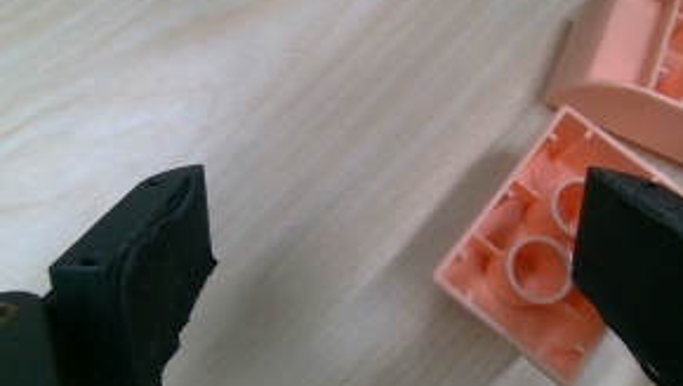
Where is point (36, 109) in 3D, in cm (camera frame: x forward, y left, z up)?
(12.9, 7.7, 2.1)

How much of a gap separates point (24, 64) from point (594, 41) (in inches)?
5.71

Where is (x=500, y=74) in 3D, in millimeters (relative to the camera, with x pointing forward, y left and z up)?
(137, -43, 32)

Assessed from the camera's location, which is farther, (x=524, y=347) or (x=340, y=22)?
(x=340, y=22)

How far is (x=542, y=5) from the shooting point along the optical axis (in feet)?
0.47

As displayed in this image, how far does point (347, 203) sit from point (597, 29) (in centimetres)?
7.6

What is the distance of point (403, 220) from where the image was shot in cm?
12.5

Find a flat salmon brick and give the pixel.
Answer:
(521, 267)

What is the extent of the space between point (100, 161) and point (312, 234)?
0.06 meters

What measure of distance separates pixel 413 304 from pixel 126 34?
103mm

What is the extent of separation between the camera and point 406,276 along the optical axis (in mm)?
121

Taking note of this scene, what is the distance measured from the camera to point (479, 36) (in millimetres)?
140

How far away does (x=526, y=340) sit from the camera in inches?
4.14

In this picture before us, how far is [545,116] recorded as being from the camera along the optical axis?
0.439 feet

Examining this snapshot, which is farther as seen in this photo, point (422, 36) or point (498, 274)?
point (422, 36)

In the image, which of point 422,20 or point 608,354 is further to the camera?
point 422,20

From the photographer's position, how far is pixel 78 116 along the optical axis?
0.13 m

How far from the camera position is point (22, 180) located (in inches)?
4.90
